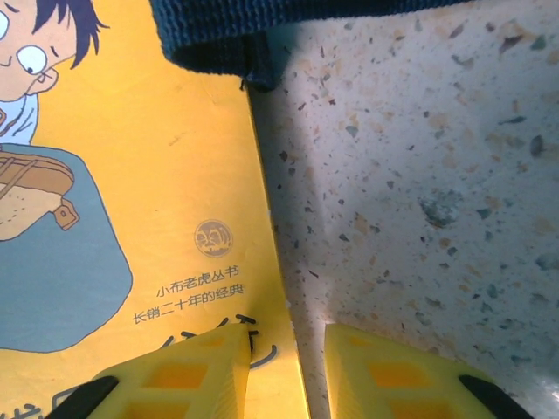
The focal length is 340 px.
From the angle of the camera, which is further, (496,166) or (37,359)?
(37,359)

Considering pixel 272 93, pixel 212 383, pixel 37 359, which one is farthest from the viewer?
pixel 37 359

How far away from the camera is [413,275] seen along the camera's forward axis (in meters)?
0.079

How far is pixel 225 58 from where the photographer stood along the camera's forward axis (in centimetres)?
7.4

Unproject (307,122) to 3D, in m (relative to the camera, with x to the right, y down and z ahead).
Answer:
(0.006, -0.022, 0.084)

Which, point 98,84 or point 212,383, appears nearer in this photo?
point 212,383

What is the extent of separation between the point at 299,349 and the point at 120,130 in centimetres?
8.3

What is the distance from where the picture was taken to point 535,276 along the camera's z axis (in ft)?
0.216

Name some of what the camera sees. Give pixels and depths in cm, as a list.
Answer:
- yellow cover (131, 218): 9.6 cm

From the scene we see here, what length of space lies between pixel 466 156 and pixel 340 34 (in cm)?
3.7

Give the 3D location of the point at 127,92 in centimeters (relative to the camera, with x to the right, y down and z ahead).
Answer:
(-4.0, -3.2, 8.9)

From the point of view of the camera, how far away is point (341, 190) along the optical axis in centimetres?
8.4

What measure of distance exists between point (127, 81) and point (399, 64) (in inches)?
2.64

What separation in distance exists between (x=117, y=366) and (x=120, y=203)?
0.045 m

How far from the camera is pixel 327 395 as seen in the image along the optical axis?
0.346 ft

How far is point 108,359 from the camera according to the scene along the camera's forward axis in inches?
4.33

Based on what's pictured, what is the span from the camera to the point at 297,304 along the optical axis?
0.102 m

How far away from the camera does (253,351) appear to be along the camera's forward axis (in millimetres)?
101
